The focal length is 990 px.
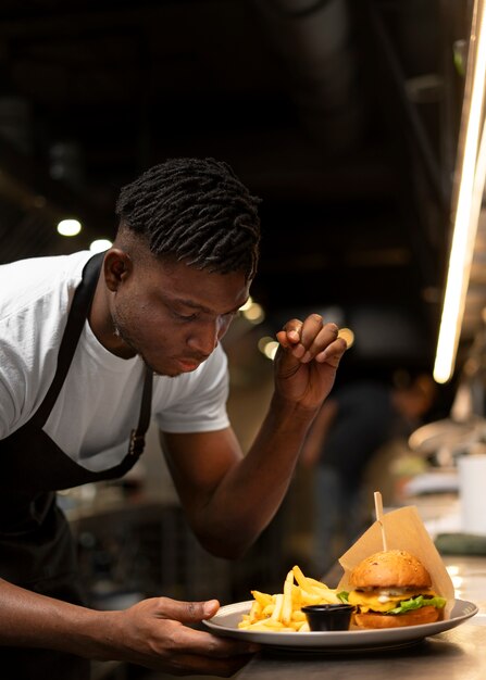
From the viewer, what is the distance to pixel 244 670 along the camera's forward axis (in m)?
1.30

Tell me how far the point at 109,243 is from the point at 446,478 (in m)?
2.06

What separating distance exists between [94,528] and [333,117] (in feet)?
8.60

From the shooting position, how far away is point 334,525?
7.73 meters

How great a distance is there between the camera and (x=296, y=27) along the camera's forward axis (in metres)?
3.84

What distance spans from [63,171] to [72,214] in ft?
2.81

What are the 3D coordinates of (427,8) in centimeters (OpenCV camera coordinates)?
(87, -156, 464)

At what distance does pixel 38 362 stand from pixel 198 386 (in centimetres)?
47

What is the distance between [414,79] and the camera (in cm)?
492

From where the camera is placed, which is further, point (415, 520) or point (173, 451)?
point (173, 451)

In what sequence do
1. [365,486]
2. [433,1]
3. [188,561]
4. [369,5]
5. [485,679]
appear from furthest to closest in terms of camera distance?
[365,486], [188,561], [433,1], [369,5], [485,679]

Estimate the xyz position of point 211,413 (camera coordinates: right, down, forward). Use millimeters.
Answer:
(-71, 165, 2217)

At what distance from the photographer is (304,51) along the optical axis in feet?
13.6

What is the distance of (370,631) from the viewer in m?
1.30

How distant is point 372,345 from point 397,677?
449 inches

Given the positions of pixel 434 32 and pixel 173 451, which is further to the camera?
pixel 434 32

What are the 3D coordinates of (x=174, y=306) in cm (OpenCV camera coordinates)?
(-11, -5, 161)

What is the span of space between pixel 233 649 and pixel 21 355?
0.67 m

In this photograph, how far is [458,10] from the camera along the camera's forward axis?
2410 mm

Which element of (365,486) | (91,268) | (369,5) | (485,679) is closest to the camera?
(485,679)

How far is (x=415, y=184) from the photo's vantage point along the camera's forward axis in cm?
542

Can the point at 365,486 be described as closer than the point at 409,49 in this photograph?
No

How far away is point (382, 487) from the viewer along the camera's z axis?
11562 mm
